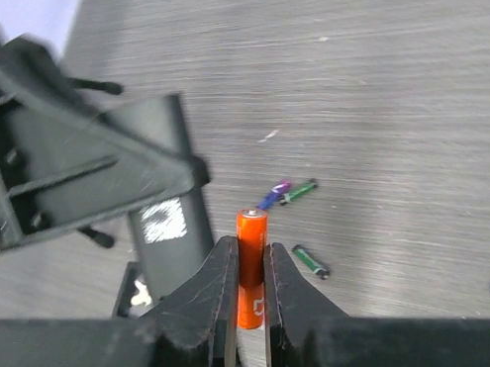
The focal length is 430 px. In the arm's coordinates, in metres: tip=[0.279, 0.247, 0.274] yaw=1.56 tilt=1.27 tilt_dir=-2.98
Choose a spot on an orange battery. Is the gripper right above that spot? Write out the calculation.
Orange battery: at (250, 222)
Where the gripper would land: (405, 314)
Error right in the image: about 0.007 m (as if seen from straight overhead; perspective puts the point's pixel left of the landing spot)
Error up in the image: about 0.006 m
Image right, in the arm's axes = (cos(yaw), sin(yaw)) = (cos(1.56), sin(1.56)) = (0.011, 1.000)
Image up, in the arm's axes = (-sin(yaw), cos(yaw)) = (-1.000, 0.011)
Move = error right * image right + error up * image up = 0.007 * (0.011, 1.000) + 0.006 * (-1.000, 0.011) = (-0.006, 0.007) m
New position = tip + move = (0.279, 0.247) + (-0.006, 0.007) = (0.273, 0.254) m
Length of the move = sqrt((-0.006)^2 + 0.007^2) = 0.009 m
Lined up (within 0.02 m)? 0.009 < 0.02, so yes
